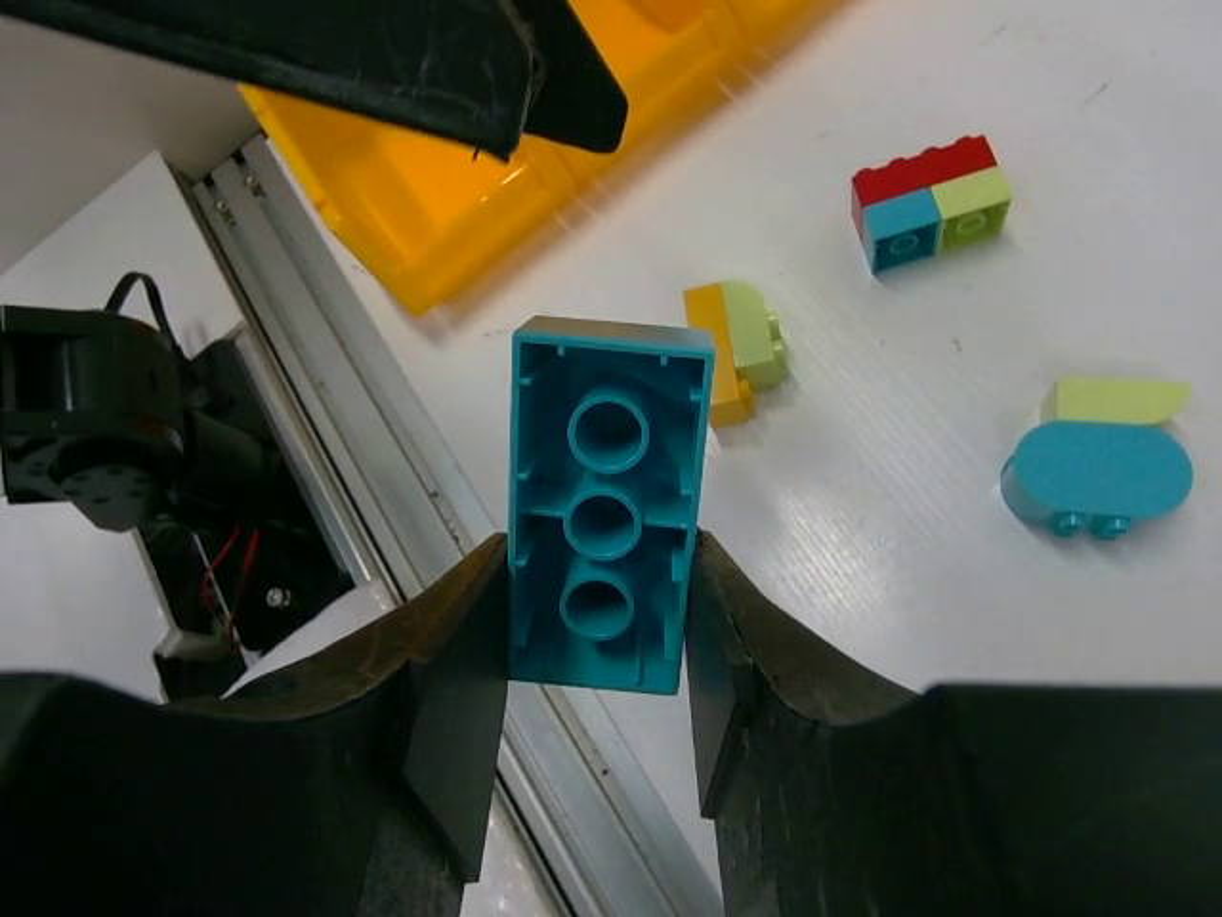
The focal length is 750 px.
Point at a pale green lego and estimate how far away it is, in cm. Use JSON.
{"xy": [757, 342], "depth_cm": 35.4}
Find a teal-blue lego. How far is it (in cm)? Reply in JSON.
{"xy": [608, 421], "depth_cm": 13.1}
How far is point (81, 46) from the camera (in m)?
0.491
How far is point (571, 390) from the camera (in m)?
0.128
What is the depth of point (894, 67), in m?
0.413
